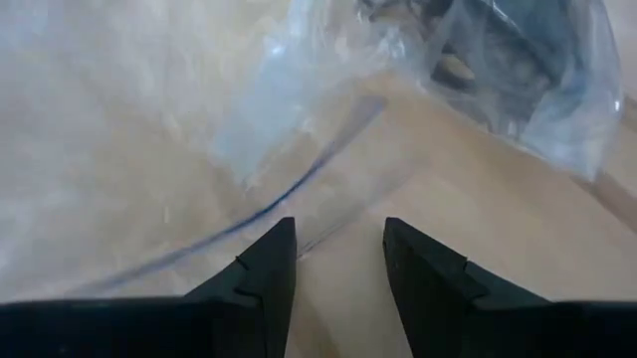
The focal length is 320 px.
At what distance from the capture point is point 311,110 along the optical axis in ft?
0.460

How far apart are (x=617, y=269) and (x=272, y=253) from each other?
0.117m

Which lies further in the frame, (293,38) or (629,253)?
(293,38)

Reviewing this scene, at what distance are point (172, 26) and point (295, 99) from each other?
83mm

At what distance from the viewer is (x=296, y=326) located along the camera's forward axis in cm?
10.0

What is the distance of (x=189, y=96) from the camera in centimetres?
14.4

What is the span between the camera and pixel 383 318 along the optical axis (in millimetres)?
101

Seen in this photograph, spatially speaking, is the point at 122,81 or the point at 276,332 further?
the point at 122,81

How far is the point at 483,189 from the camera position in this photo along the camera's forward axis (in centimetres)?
12.2

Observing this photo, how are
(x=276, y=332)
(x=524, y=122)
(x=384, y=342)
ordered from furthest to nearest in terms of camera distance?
(x=524, y=122), (x=384, y=342), (x=276, y=332)

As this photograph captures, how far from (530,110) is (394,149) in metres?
0.053

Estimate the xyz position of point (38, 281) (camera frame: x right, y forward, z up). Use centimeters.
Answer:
(-9.3, 10.6, -3.5)

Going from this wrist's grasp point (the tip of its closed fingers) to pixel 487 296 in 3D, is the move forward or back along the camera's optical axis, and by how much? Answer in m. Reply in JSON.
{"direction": "back", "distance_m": 0.050}

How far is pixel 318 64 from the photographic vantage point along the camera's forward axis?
0.491 feet

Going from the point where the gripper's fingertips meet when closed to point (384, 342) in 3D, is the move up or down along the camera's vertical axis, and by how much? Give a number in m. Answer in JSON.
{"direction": "down", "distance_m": 0.032}

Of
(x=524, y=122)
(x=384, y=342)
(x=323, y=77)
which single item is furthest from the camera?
(x=323, y=77)

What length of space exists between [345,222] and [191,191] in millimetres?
59

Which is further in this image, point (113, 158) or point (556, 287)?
point (113, 158)

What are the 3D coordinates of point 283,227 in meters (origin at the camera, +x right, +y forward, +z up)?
(-0.010, 0.094, -0.015)

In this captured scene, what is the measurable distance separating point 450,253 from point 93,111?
153 millimetres

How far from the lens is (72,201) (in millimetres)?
120

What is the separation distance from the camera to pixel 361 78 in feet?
0.480

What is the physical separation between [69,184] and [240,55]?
92 mm

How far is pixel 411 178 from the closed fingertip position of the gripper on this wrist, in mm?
35

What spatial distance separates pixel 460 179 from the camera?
0.407ft

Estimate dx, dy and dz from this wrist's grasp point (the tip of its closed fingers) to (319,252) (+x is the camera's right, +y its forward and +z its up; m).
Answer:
(-0.010, 0.002, -0.007)

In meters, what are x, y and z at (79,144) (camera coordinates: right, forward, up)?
(-0.099, 0.133, 0.013)
